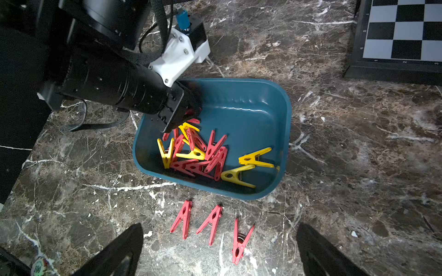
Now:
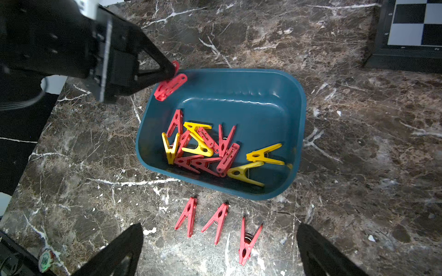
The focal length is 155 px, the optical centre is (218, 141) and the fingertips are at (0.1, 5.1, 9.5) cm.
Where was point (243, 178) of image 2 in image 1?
[235, 180]
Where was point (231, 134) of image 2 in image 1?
[223, 138]
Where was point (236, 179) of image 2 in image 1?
[229, 181]
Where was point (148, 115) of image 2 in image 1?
[144, 122]
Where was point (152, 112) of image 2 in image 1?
[148, 119]
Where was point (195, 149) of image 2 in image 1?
[188, 154]
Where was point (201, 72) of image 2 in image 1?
[195, 81]
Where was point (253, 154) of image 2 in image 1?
[245, 158]
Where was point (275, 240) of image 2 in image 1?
[266, 239]
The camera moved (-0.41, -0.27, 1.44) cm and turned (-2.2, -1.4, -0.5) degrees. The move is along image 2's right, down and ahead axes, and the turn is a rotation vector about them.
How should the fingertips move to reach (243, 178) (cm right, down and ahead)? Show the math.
In image 1: (235, 180)
Lens distortion: small
With the camera's turn undone = (235, 180) rotated by (2.2, 1.4, 0.5) degrees = (238, 174)
Shift in x = 238 - 243 = -5 px, too small to triangulate
Estimated depth ≈ 23.7 cm
Right of the camera ≈ 3.8 cm
Down from the camera ≈ 5.2 cm
Offset = (right, down, depth) - fingertips = (3.8, 5.2, 23.7) - (0.1, 5.1, 9.5) = (3.7, 0.1, 14.2) cm
Between the fingers? no
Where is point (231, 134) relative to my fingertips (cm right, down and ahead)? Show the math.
In image 1: (223, 138)
Lens distortion: small
With the camera's turn undone = (223, 138) rotated by (2.2, 1.4, 0.5) degrees = (227, 132)
Shift in x = 227 - 231 = -4 px, too small to triangulate
Estimated depth ≈ 26.5 cm
Right of the camera = (x - centre x) * depth / focal length = (231 - 218) * 26.5 / 155 = 2.2 cm
Down from the camera = (y - centre y) * depth / focal length = (134 - 141) * 26.5 / 155 = -1.2 cm
Offset = (right, down, depth) - fingertips = (2.2, -1.2, 26.5) - (0.1, 5.1, 9.5) = (2.1, -6.3, 17.0) cm
Between the fingers? no
